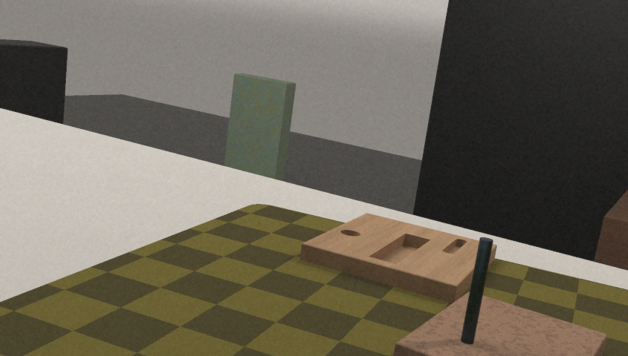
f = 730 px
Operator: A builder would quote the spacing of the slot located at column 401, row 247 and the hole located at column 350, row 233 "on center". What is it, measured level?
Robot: 0.034 meters
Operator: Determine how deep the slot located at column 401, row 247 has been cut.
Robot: 0.008 meters
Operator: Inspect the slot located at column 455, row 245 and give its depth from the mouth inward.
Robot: 0.005 meters
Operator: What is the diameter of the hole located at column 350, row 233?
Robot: 0.012 meters
